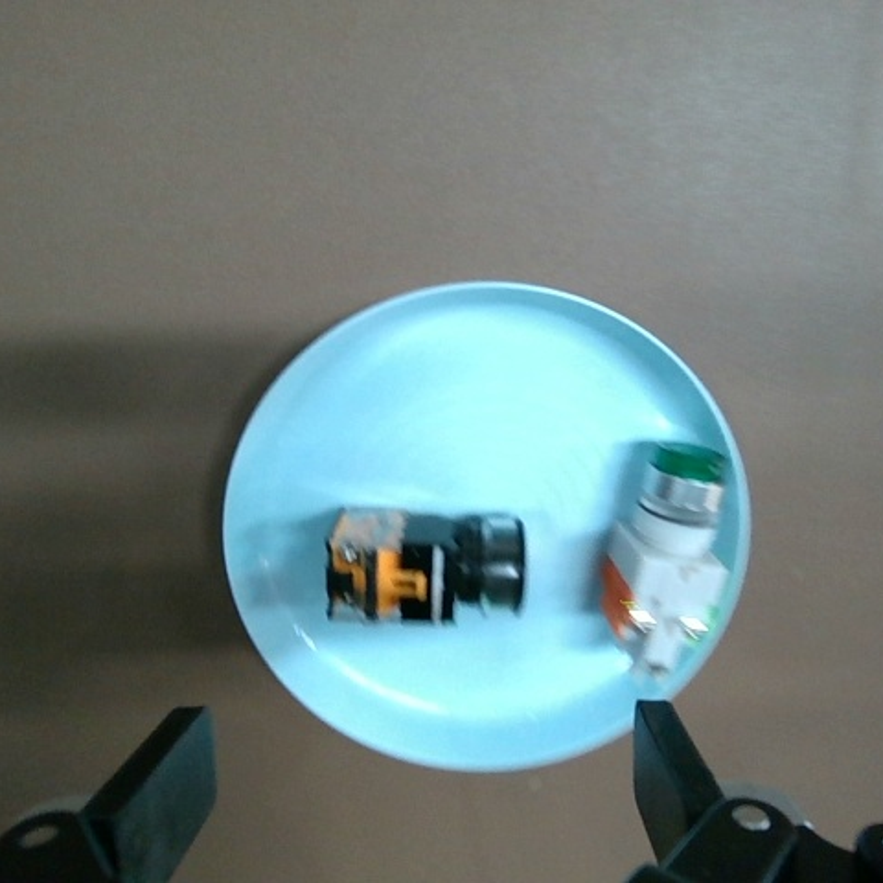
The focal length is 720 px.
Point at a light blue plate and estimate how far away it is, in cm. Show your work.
Location: (473, 396)
Opposite edges: (306, 705), (665, 346)
Apparent size = sqrt((665 - 306)^2 + (705 - 346)^2) = 508 px
Real size ≈ 18.5 cm
Depth = focal length * real size / apparent size = 720 * 18.5 / 508 = 26.2 cm
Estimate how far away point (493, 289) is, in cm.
23.5
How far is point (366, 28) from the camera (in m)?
0.221
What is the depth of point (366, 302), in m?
0.245
